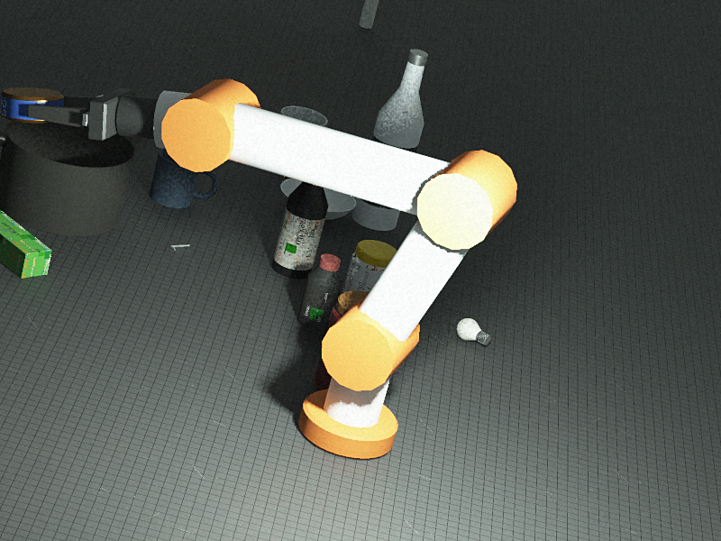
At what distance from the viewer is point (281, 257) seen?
3.38 m

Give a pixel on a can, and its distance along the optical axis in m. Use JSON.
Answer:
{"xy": [25, 97], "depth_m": 2.949}

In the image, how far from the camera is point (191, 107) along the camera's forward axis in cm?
288.6

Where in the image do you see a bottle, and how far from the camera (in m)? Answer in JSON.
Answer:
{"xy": [300, 232], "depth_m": 3.360}

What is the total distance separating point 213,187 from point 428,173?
794 millimetres

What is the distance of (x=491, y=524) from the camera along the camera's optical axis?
286.9 centimetres

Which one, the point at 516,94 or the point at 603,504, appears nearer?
the point at 603,504

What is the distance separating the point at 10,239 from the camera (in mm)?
3183

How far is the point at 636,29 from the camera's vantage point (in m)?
5.03

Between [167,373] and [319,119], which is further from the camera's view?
[319,119]

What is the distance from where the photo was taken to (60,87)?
12.668 feet

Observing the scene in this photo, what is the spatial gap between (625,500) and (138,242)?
0.86m

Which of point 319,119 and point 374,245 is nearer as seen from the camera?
point 374,245

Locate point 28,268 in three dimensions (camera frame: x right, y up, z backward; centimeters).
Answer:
(-47.5, 0.3, -316.9)

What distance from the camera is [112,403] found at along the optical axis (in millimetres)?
2911

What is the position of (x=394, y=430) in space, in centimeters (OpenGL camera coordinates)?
(4.5, -21.4, -296.2)

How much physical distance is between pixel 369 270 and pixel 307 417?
1.060 feet

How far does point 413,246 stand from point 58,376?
511 mm

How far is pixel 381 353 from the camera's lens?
2.87 meters
